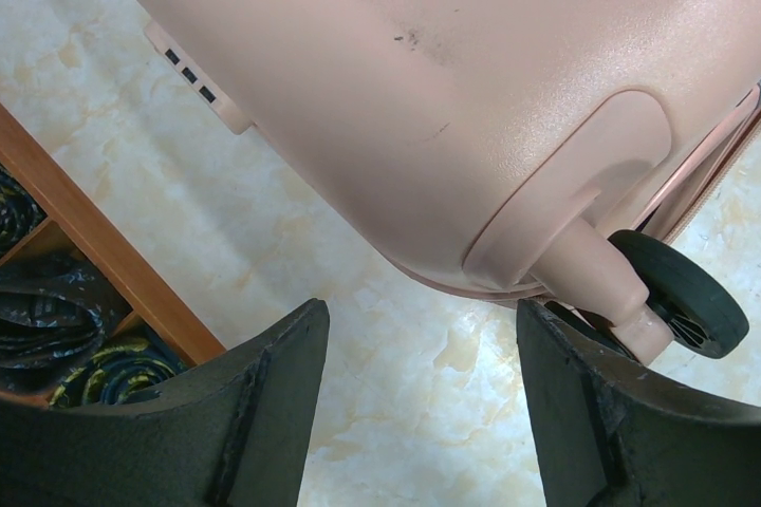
As seen in the picture, which way should the gripper move horizontally to close the gap between itself and the black wheel?
right
In the photo, is the shell right or left of the black wheel?
left
quick one: in the image, would the black wheel go down or up to get to the shell?
up
Suppose the gripper extends 2 cm forward. Do the fingertips end up short of the point level with the shell? Reply YES or NO.
YES
